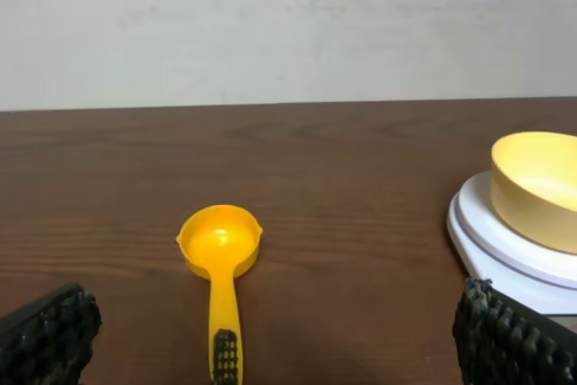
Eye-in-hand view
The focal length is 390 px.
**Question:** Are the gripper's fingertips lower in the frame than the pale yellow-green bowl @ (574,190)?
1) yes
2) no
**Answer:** 1

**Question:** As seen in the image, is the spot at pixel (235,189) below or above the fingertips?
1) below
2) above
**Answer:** 2

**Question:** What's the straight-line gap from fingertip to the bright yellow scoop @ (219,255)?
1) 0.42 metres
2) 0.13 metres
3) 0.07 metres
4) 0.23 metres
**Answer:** 4

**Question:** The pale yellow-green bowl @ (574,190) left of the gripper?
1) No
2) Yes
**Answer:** 1

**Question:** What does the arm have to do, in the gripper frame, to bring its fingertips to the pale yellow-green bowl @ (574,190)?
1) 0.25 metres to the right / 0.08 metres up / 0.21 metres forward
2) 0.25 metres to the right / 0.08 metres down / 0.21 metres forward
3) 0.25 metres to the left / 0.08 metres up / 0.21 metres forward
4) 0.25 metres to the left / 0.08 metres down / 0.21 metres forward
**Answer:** 2

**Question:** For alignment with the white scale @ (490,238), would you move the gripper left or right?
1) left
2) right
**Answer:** 2

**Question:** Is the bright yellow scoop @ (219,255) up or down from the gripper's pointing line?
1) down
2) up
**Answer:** 1

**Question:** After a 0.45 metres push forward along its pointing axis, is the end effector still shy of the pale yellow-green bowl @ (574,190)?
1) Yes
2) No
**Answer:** 2

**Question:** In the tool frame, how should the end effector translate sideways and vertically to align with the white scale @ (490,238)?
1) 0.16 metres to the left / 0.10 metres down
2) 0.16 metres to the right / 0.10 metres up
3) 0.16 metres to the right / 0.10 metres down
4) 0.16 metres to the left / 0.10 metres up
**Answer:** 3

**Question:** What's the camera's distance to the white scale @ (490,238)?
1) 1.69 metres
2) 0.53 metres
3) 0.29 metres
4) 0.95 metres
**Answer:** 3

